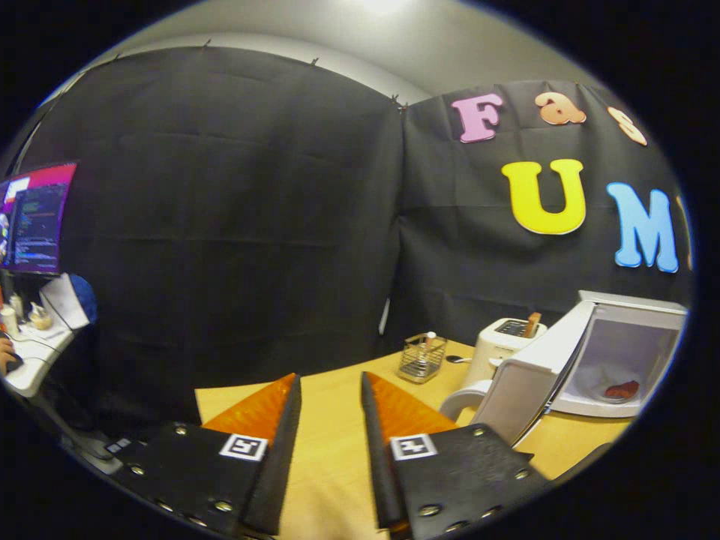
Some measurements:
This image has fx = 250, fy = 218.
The depth at pixel (134, 259) is 444 millimetres.
The depth at pixel (160, 207) is 477 millimetres.
The depth at pixel (454, 439) is 61 millimetres.
The depth at pixel (175, 241) is 518 millimetres.
The depth at pixel (188, 257) is 548 millimetres.
The depth at pixel (397, 225) is 1014 millimetres.
Pixel (225, 418) appears at a camera distance of 74 millimetres.
